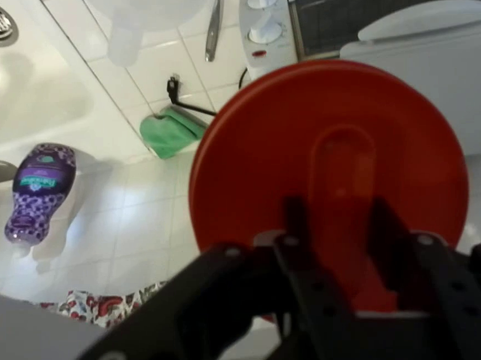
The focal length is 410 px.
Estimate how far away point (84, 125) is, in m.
0.786
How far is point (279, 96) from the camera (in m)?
0.148
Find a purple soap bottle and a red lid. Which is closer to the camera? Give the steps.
Purple soap bottle: at (42, 193), depth: about 74.0 cm
Red lid: at (262, 144), depth: about 15.3 cm
Depths: 15.3 < 74.0
Answer: red lid
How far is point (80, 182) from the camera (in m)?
0.884
